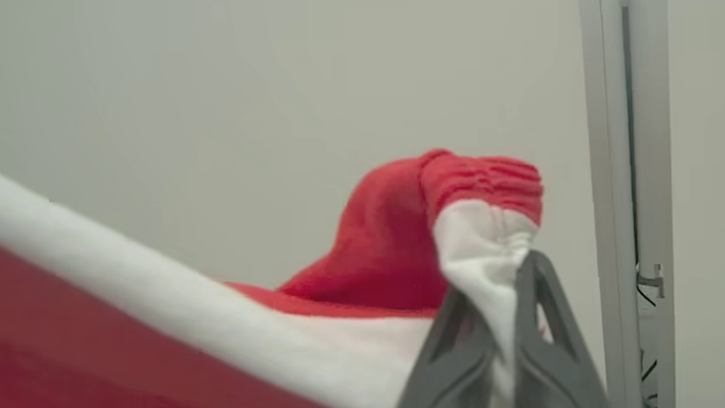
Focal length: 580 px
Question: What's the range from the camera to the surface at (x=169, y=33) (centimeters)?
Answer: Around 74.3 centimetres

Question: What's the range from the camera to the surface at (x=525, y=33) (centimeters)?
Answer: Around 52.5 centimetres

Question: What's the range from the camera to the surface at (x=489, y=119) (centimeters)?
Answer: Around 56.1 centimetres

